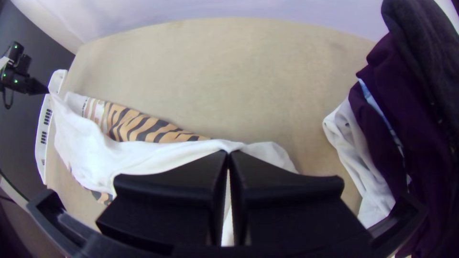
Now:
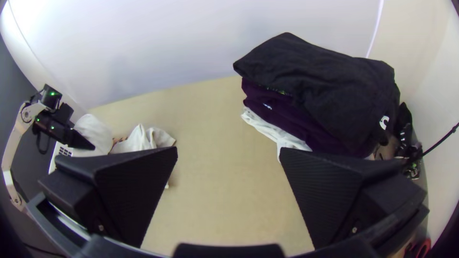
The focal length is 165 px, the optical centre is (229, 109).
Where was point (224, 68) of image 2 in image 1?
[282, 6]
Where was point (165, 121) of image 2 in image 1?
[158, 81]
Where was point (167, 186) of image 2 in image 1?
hidden
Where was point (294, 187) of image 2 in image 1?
on the gripper
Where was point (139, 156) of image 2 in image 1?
on the gripper
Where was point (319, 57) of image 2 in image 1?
out of view
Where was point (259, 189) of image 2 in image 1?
out of view
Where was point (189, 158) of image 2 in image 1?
hidden
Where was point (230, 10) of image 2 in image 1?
out of view
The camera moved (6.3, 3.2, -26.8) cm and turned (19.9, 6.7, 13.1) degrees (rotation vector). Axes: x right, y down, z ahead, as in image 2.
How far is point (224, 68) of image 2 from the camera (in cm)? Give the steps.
In image 1: (282, 6)
Lens distortion: too large to triangulate
Depth ≈ 67.9 cm
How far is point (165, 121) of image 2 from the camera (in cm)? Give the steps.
In image 1: (158, 81)
Lens distortion: too large to triangulate
Depth ≈ 50.8 cm
